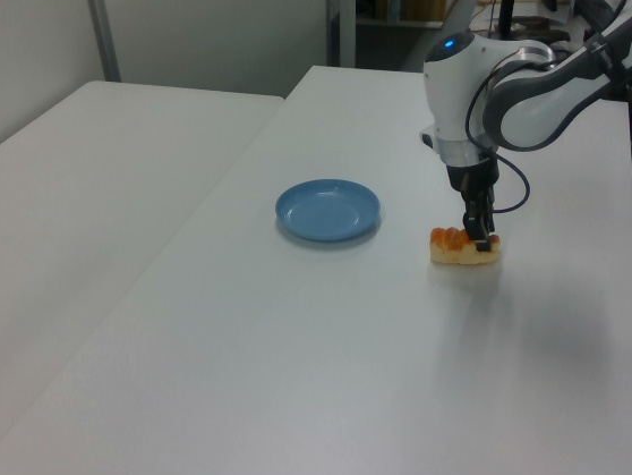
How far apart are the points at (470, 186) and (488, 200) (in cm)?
5.0
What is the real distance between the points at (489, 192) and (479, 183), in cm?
6.4
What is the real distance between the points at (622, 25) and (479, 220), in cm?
34.1
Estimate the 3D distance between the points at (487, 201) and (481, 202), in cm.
1.2
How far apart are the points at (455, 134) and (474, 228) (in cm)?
16.2
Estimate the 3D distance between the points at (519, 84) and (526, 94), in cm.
1.7
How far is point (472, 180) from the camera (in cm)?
104.1
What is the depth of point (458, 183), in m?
1.057
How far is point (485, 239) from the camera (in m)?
1.084
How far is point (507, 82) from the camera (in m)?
0.880
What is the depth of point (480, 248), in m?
1.123
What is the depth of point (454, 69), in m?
0.932
